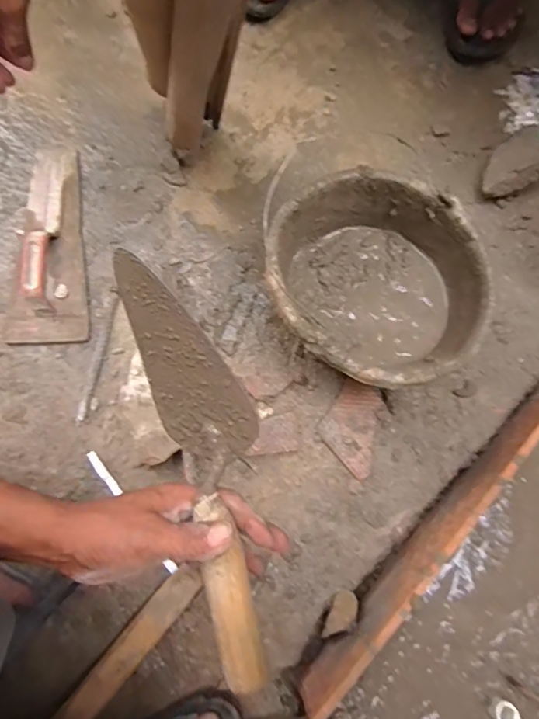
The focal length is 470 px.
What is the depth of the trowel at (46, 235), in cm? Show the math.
Edge pixels: (46, 150), (45, 344)
Real size ≈ 25.9 cm
Apparent size = sqrt((46 - 45)^2 + (344 - 150)^2) = 194 px
Depth = focal length * real size / apparent size = 470 * 25.9 / 194 = 62.7 cm
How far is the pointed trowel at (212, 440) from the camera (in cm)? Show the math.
Edge pixels: (136, 256), (257, 693)
Real size ≈ 31.5 cm
Apparent size = sqrt((257 - 136)^2 + (693 - 256)^2) = 453 px
Depth = focal length * real size / apparent size = 470 * 31.5 / 453 = 32.7 cm
